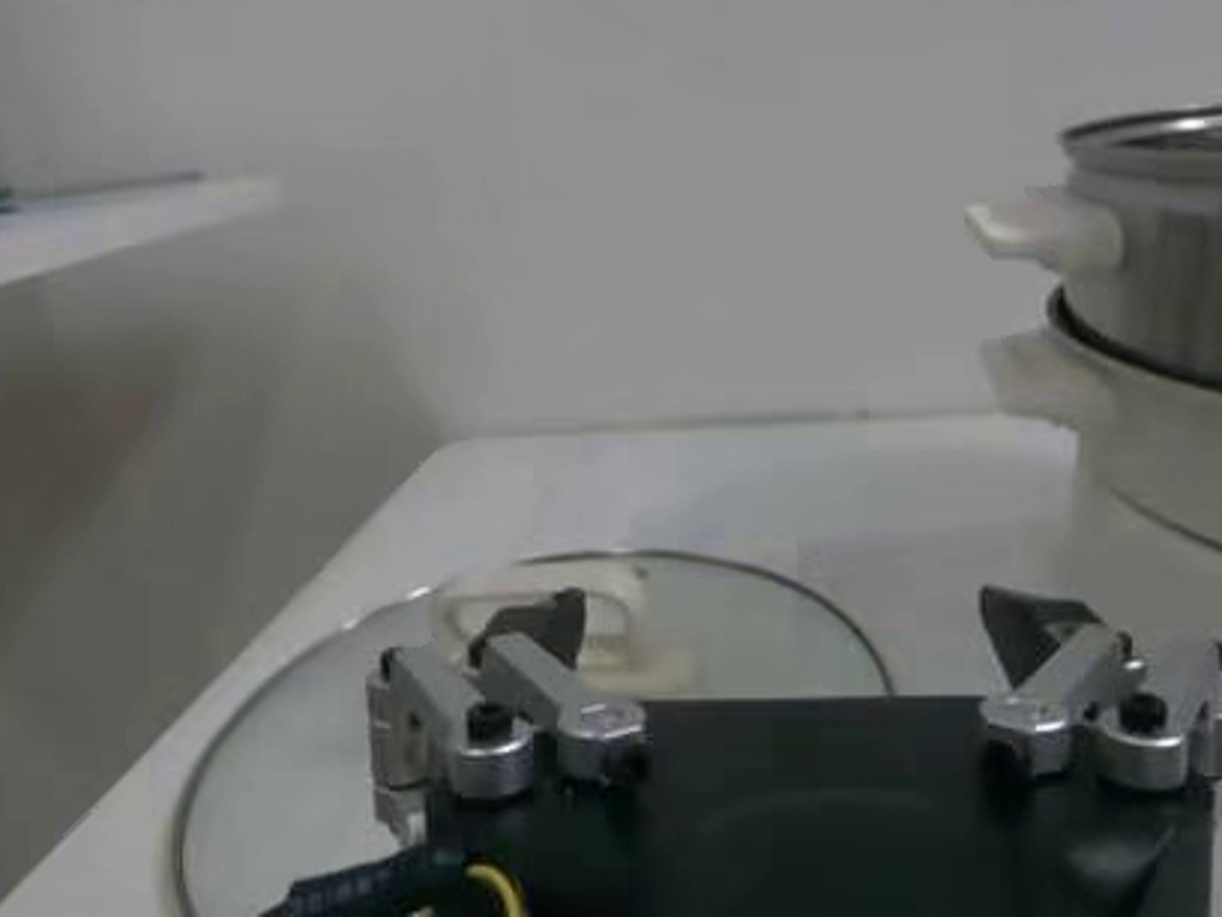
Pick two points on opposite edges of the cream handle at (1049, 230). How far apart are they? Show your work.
Actual span ≈ 5.1 cm
Endpoints: (971, 230), (1121, 230)
Apparent span = 1121 - 971 = 150 px
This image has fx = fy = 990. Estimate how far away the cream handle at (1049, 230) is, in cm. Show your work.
Distance = focal length × actual span / apparent span = 990 × 5.1 / 150 = 33.7 cm
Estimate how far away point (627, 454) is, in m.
0.69
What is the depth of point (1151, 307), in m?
0.33
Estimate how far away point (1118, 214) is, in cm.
33.7
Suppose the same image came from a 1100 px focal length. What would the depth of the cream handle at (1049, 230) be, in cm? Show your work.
Distance = focal length × actual span / apparent span = 1100 × 5.1 / 150 = 37.4 cm
